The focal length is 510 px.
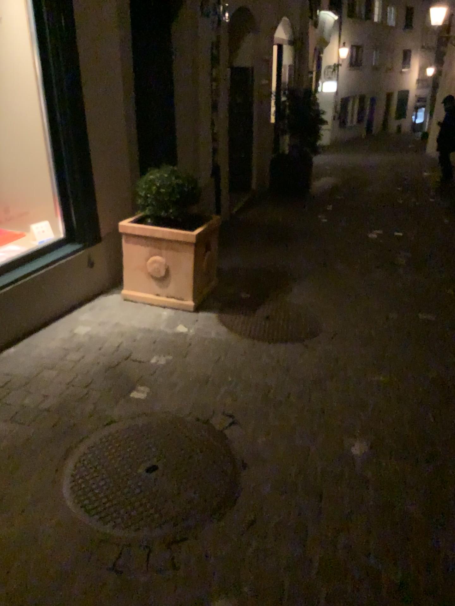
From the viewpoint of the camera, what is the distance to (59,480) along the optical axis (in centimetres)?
195

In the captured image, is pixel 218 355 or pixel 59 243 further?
pixel 59 243

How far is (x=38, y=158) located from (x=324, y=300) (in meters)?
2.29

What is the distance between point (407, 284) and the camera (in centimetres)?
418

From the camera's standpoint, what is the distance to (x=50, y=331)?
310 cm

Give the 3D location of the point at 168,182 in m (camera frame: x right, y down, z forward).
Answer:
(-0.39, -0.76, 3.38)

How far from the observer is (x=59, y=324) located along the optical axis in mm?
3203

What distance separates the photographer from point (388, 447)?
7.15 ft

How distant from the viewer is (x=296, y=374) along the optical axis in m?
2.75

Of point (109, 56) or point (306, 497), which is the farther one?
point (109, 56)

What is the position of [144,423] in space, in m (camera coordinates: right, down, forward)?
(-0.37, 0.58, 2.31)

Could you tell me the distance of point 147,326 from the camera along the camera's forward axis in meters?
3.21

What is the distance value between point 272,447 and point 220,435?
24cm

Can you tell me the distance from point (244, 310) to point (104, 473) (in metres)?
1.76

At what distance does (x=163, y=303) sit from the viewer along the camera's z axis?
3482mm

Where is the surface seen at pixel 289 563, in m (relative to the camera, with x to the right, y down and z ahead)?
(0.20, 0.85, 1.62)

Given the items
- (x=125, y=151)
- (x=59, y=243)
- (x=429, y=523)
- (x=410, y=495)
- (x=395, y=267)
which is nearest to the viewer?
(x=429, y=523)

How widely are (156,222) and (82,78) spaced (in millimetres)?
1039

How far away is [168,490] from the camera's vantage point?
1.93 meters

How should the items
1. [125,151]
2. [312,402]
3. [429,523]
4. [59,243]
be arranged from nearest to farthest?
[429,523], [312,402], [59,243], [125,151]

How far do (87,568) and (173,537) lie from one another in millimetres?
286

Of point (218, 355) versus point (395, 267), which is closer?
point (218, 355)

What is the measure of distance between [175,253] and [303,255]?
1779 millimetres
